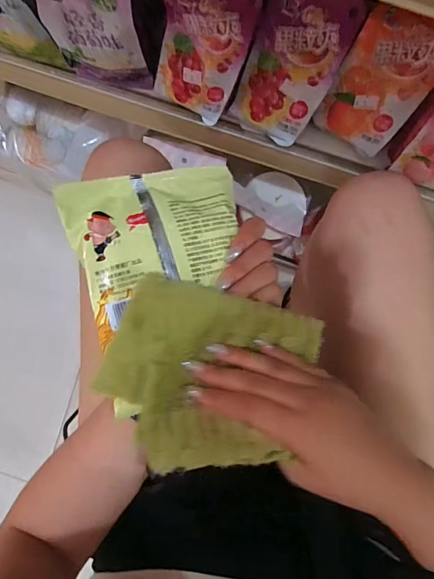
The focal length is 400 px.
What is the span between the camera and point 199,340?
10.88 inches

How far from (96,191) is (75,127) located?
0.336 m

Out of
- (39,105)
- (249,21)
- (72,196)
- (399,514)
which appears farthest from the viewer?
(39,105)

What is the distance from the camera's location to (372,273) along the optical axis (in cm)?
37.0

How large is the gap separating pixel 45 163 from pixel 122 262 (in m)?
0.380

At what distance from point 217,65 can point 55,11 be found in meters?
0.139

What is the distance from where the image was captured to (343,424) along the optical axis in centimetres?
25.1

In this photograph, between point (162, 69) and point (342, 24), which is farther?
point (162, 69)

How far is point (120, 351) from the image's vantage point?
0.893 feet

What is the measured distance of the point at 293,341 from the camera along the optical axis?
0.292m

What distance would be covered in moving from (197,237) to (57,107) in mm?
434

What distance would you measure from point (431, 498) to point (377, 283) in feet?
0.597

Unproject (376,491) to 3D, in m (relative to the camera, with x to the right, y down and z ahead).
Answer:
(0.099, 0.127, 0.247)

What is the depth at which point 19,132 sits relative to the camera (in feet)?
1.856

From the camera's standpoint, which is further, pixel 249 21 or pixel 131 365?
pixel 249 21

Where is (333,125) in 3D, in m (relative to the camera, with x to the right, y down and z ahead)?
(0.116, -0.164, 0.411)

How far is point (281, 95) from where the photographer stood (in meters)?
0.388

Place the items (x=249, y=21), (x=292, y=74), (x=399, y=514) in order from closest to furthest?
1. (x=399, y=514)
2. (x=249, y=21)
3. (x=292, y=74)

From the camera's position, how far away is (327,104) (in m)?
0.399

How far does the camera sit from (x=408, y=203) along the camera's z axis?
1.305 feet

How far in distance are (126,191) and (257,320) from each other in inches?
5.59

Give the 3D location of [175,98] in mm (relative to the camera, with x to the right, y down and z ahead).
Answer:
(-43, -194, 413)
